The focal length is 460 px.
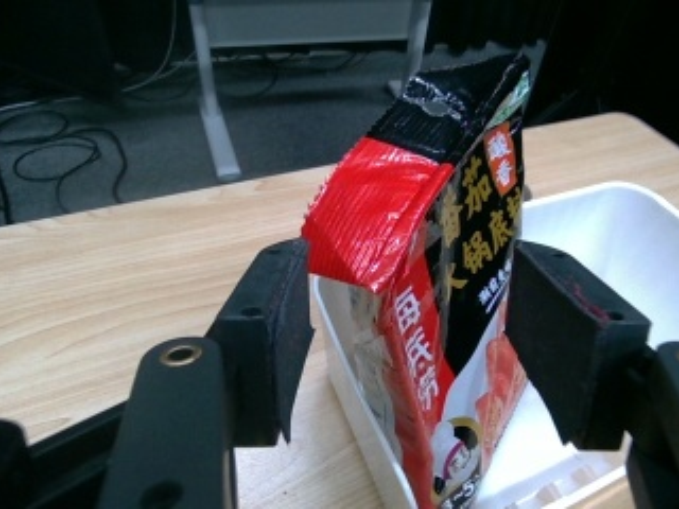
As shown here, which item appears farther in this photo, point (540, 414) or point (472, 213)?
point (540, 414)

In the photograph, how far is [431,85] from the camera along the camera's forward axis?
0.164 meters

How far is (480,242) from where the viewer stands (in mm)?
207

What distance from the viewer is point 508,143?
21.5 cm

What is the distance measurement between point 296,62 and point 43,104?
941 millimetres

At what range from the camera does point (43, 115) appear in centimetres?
156.6

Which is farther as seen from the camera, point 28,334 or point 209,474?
point 28,334

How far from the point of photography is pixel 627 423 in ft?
0.234

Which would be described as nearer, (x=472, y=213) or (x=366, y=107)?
(x=472, y=213)

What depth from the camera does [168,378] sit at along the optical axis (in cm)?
6.4

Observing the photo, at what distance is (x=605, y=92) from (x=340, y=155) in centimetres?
80.4

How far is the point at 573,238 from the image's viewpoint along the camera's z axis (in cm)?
30.6

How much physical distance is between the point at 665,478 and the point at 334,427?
0.225m

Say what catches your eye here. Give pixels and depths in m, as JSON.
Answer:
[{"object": "red pouch", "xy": [446, 308], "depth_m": 0.195}]

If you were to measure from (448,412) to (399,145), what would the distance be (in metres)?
0.119

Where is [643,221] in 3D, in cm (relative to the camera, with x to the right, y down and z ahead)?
(20.0, -2.2, 29.0)

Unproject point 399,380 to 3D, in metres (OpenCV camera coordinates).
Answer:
(0.022, 0.045, 0.162)

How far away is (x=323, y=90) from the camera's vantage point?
5.968 feet
